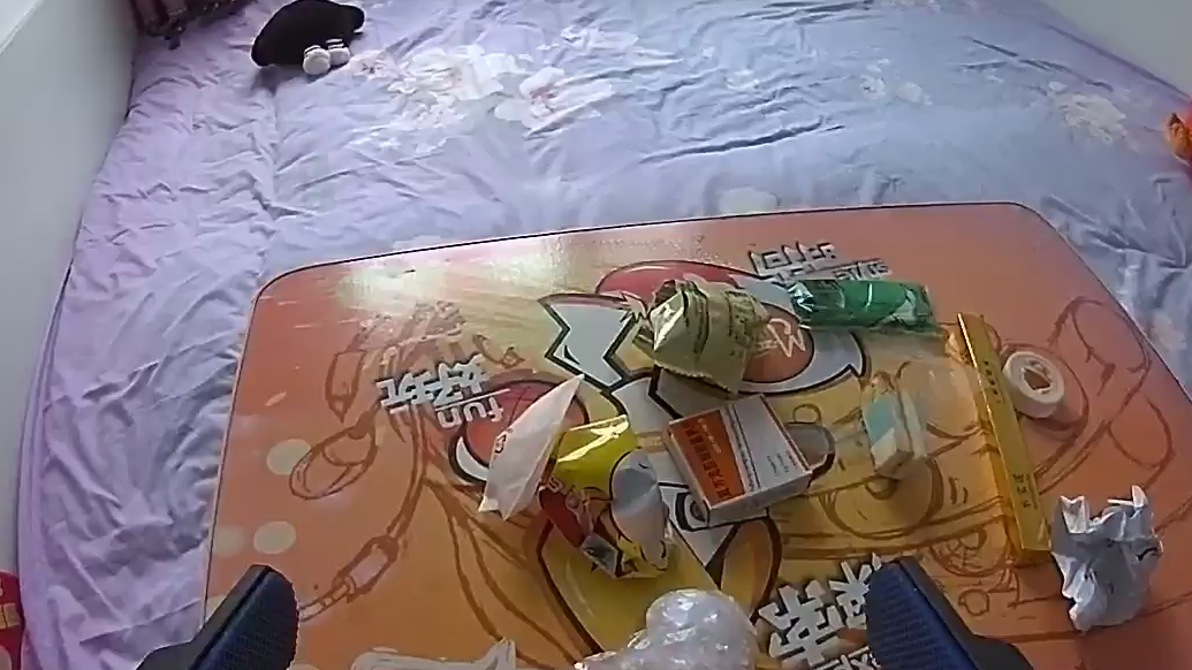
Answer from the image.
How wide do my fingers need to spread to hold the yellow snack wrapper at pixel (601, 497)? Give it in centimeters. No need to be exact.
Somewhere near 5 centimeters.
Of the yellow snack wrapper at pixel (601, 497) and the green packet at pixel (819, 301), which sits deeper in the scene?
The green packet, it's more distant.
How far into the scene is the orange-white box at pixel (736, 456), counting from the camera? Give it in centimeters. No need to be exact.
I'd say 30 centimeters.
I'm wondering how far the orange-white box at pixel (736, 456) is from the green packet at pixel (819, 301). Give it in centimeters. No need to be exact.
I get 13 centimeters.
